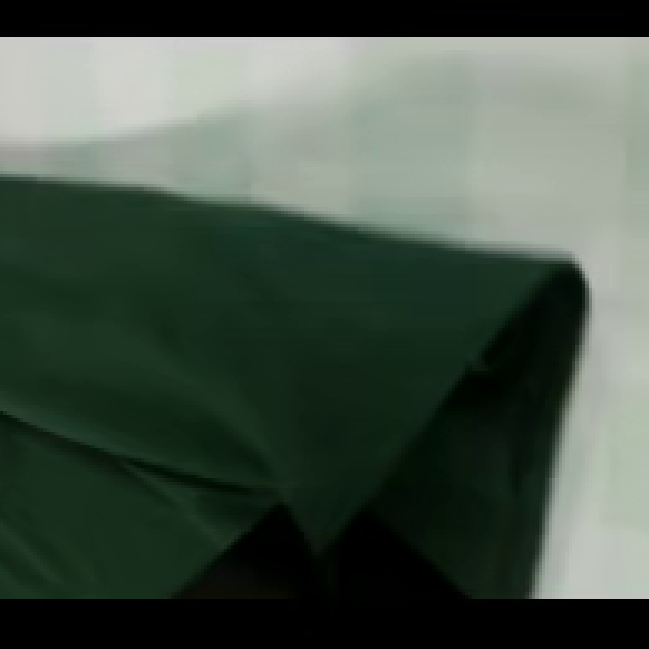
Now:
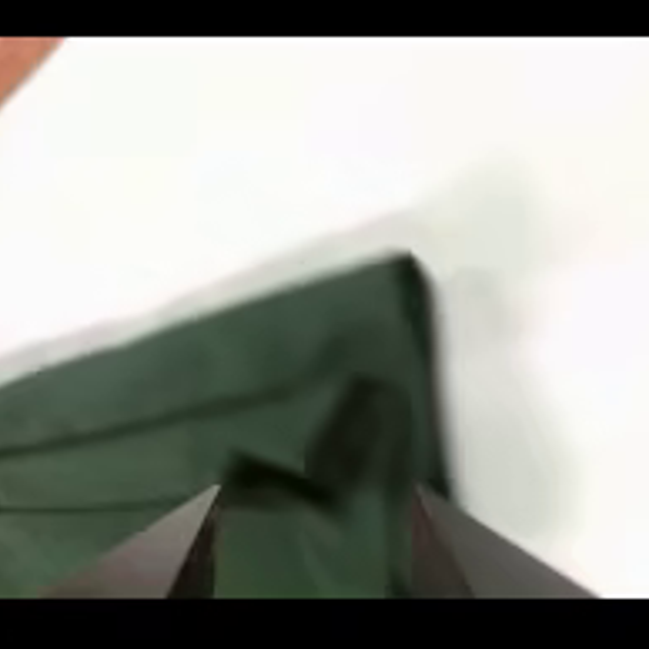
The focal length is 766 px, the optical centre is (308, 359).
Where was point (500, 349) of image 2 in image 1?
out of view
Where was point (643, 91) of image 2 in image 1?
out of view
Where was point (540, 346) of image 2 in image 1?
out of view
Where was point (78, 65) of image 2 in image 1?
out of view
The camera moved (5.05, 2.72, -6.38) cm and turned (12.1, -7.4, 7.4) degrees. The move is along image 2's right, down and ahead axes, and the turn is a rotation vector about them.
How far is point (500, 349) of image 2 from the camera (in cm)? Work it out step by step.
Same point in image 1: out of view, so can't triangulate
Estimated depth ≈ 23.4 cm
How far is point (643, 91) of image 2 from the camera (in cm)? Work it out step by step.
Same point in image 1: out of view, so can't triangulate
Estimated depth ≈ 19.3 cm
